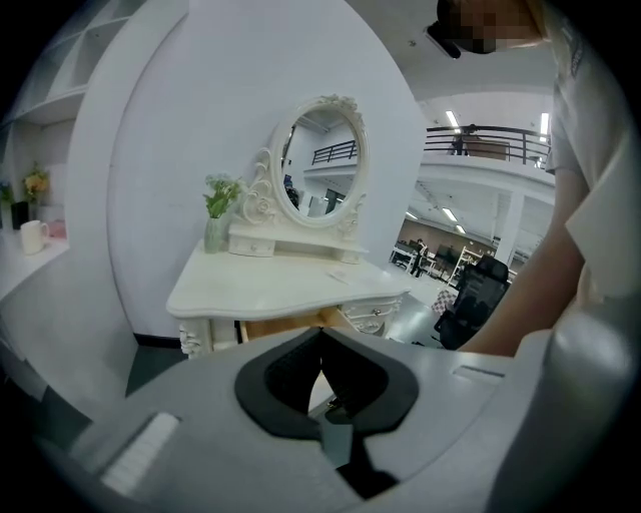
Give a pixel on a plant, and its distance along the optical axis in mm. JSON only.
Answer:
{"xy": [215, 202], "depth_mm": 423}

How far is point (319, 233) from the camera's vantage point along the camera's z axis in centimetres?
81.7

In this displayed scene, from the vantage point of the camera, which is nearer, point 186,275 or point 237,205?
point 186,275

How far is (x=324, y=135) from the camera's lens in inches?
26.48

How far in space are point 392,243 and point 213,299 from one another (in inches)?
51.55

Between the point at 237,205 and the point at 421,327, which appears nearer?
the point at 237,205

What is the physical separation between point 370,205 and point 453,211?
15.928ft

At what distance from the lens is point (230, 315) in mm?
282

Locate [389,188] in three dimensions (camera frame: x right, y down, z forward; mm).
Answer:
(487, -463, 986)

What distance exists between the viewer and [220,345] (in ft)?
1.05

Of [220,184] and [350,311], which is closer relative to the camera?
[220,184]

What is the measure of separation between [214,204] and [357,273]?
2.163 ft

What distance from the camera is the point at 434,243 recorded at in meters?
5.14

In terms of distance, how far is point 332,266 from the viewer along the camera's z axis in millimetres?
723

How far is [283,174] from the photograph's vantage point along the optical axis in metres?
0.62

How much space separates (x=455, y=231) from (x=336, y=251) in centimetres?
633.1

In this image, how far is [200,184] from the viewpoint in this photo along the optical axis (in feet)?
1.61

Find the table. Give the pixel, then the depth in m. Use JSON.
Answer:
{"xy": [281, 286], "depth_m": 0.438}

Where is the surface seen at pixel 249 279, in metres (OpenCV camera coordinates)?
(-0.209, 0.076, 0.416)

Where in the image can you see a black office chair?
[471,302]
